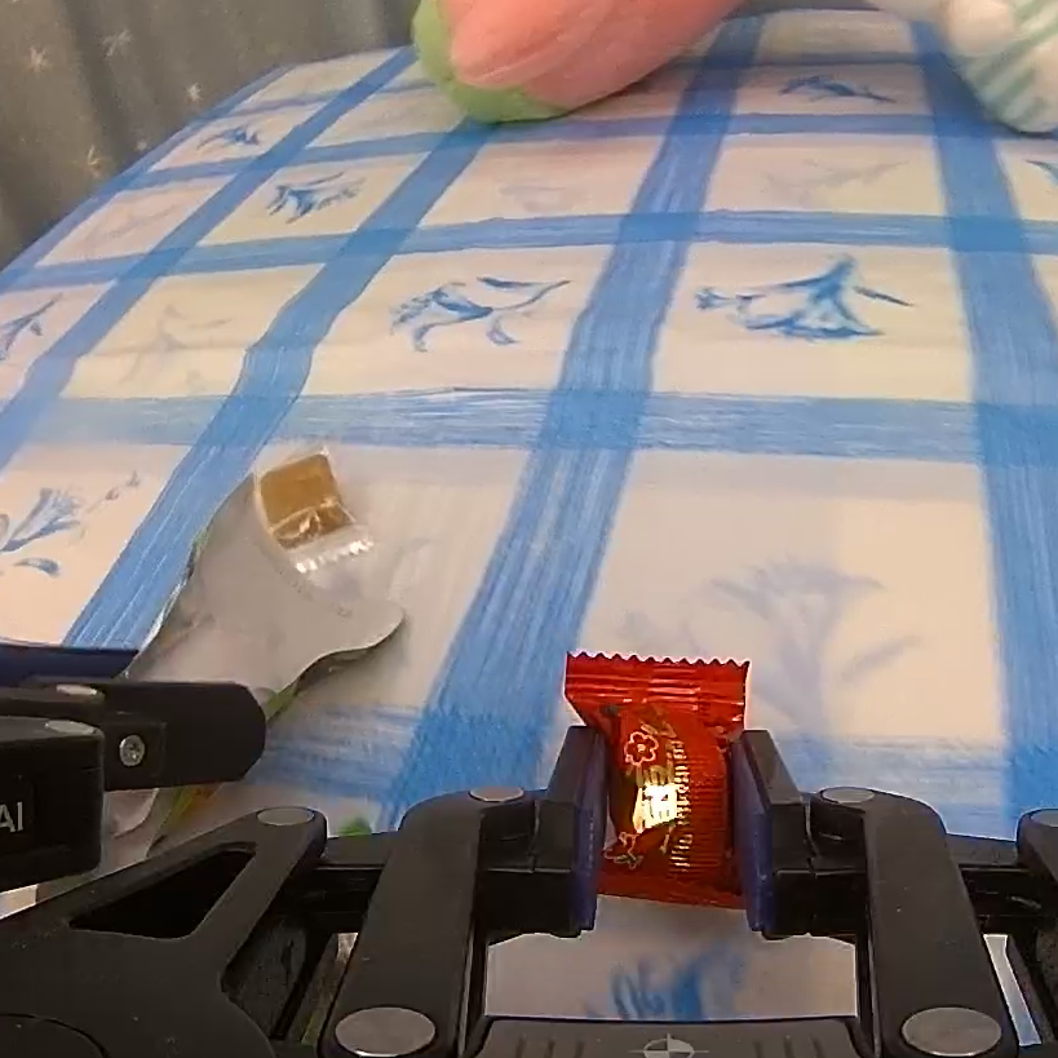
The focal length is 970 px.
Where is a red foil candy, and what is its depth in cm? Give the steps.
Position in the image: (664, 766)
Endpoints: (648, 901), (656, 659)
Size in pixels = sqrt((656 - 648)^2 + (901 - 659)^2) = 242 px
True size ≈ 3.5 cm
Distance = focal length * true size / size in pixels = 970 * 3.5 / 242 = 14.0 cm
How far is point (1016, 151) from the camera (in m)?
0.37
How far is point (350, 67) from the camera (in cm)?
58.7
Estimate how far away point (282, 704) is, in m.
0.20
